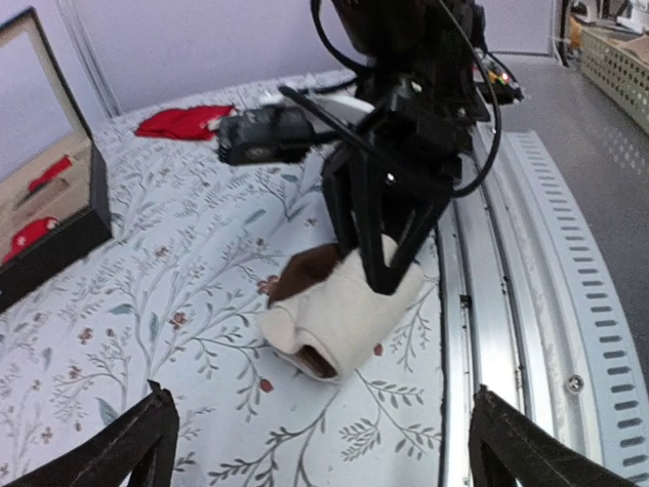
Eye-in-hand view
[request] The socks seen at (339, 306) from the spot at (436, 63), distance? A rough figure will do.
[reply] approximately 0.20 meters
[request] Quick one: depth of the socks seen at (339, 306)? A rough figure will do.
[reply] approximately 0.18 meters
[request] whether the spot at (300, 38) is farther from the viewer than the spot at (380, 247)
[reply] yes
[request] Is the spot at (584, 388) or the spot at (114, 166) the nearer one?
[reply] the spot at (584, 388)
[request] the camera and the spot at (436, 63) less than 0.2 meters apart?
[reply] no
[request] Not the pixel distance, the real one: how far is the spot at (114, 166) from the spot at (300, 38)? A rough figure will do.
[reply] approximately 0.41 meters
[request] the camera and the spot at (476, 274) less than 0.4 meters apart?
[reply] yes
[request] camera to the spot at (229, 21) distance pls
A rough figure will do.
[reply] approximately 0.57 meters
